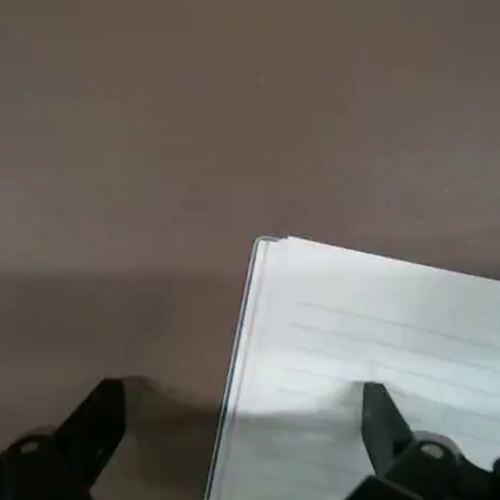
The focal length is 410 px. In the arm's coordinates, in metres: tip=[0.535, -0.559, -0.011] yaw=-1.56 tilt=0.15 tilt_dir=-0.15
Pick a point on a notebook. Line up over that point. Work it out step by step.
Notebook: pixel (485, 364)
Where the gripper would land: (245, 386)
Error right in the picture ≈ 0.085 m
Error up in the picture ≈ 0.012 m
Picture right, in the arm's axes = (cos(yaw), sin(yaw)) = (cos(-1.56), sin(-1.56)) = (0.011, -1.000)
Picture up, in the arm's axes = (-sin(yaw), cos(yaw)) = (1.000, 0.011)
Move = error right × picture right + error up × picture up = 0.085 × (0.011, -1.000) + 0.012 × (1.000, 0.011) = (0.013, -0.085) m
Goal = tip + move = (0.535, -0.559) + (0.013, -0.085) = (0.548, -0.644) m
Length of the move = √(0.013² + (-0.085)²) = 0.086 m
Already lined up (within 0.02 m)? 0.086 ≥ 0.02, so no
